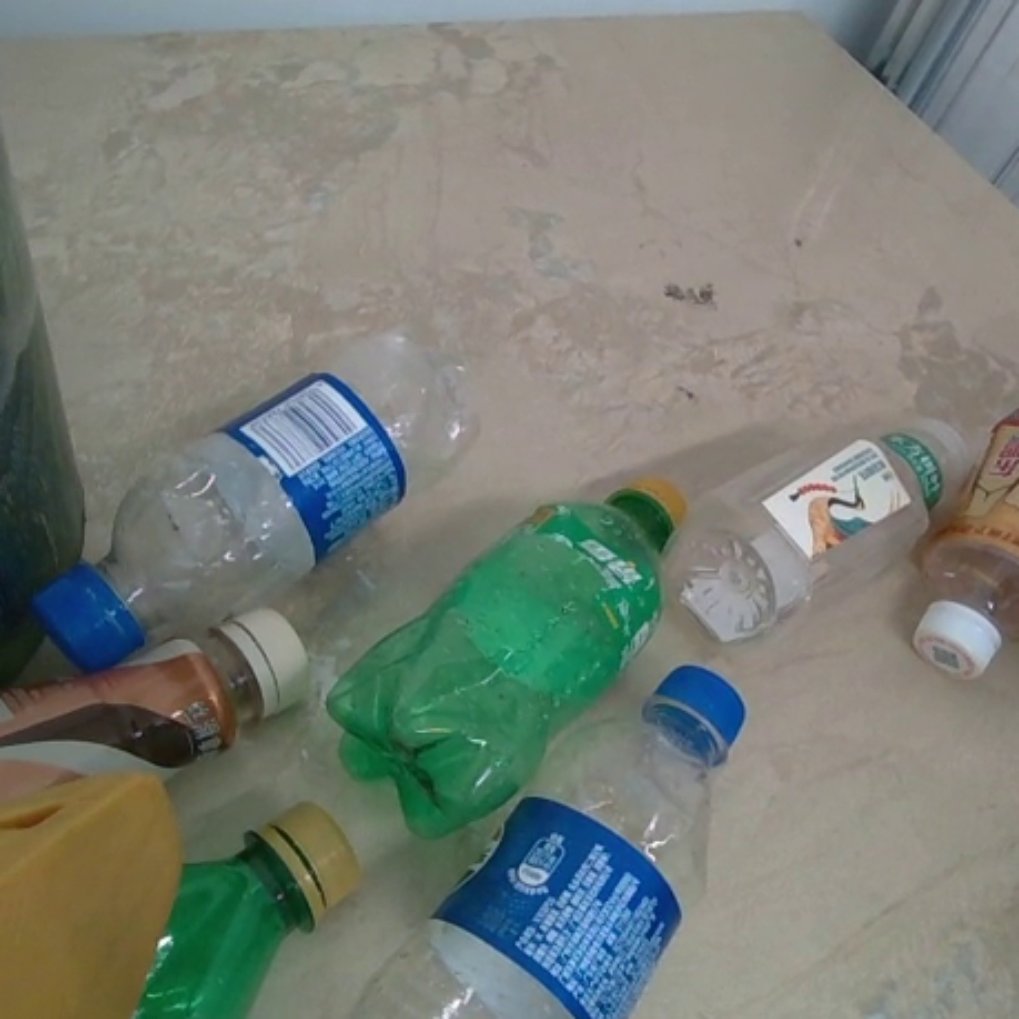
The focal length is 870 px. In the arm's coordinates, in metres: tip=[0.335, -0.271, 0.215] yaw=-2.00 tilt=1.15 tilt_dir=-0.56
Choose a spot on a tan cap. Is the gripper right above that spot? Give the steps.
Tan cap: at (320, 855)
Going straight down, the gripper lands at: (429, 1003)
Offset right in the picture ≈ -0.031 m
Offset up in the picture ≈ 0.036 m
Picture right, in the arm's axes = (cos(yaw), sin(yaw)) = (cos(-2.00), sin(-2.00)) = (-0.416, -0.909)
Picture up, in the arm's axes = (-sin(yaw), cos(yaw)) = (0.909, -0.416)
Move = offset right · picture right + offset up · picture up = -0.031 · (-0.416, -0.909) + 0.036 · (0.909, -0.416) = (0.046, 0.013) m
New position = tip + move = (0.335, -0.271) + (0.046, 0.013) = (0.381, -0.258) m
Distance to move = √(0.046² + 0.013²) = 0.048 m
Lined up (within 0.02 m)? 0.048 ≥ 0.02, so no
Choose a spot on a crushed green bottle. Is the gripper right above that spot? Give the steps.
Crushed green bottle: at (500, 660)
Going straight down, the gripper lands at: (429, 1003)
Offset right in the picture ≈ 0.009 m
Offset up in the picture ≈ 0.088 m
Picture right, in the arm's axes = (cos(yaw), sin(yaw)) = (cos(-2.00), sin(-2.00)) = (-0.416, -0.909)
Picture up, in the arm's axes = (-sin(yaw), cos(yaw)) = (0.909, -0.416)
Move = offset right · picture right + offset up · picture up = 0.009 · (-0.416, -0.909) + 0.088 · (0.909, -0.416) = (0.076, -0.045) m
New position = tip + move = (0.335, -0.271) + (0.076, -0.045) = (0.411, -0.316) m
Distance to move = √(0.076² + (-0.045)²) = 0.088 m
Lined up (within 0.02 m)? 0.088 ≥ 0.02, so no
